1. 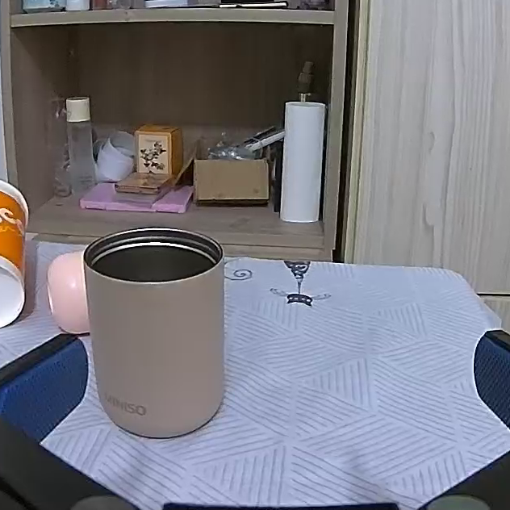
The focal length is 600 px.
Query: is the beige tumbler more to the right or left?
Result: Left
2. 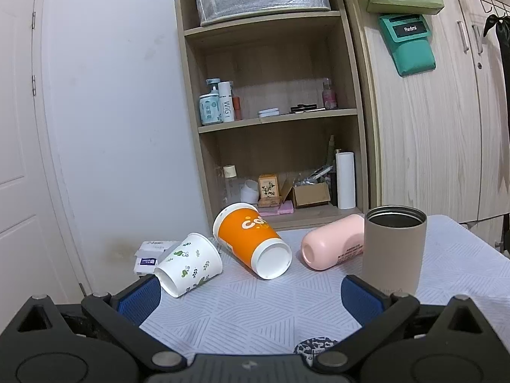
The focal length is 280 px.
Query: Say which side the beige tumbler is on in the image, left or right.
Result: Right
